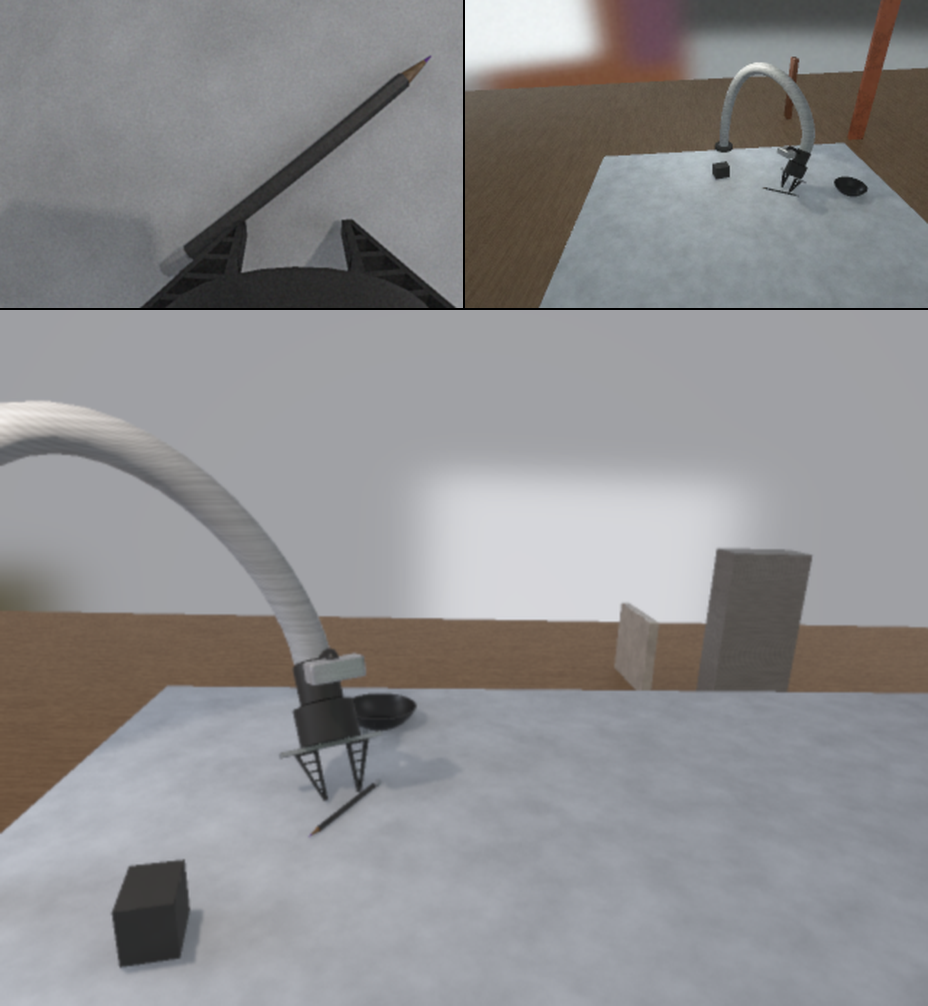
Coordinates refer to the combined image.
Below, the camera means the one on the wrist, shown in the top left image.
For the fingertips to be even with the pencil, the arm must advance 1cm.
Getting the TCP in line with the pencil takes 0cm left and 2cm up.
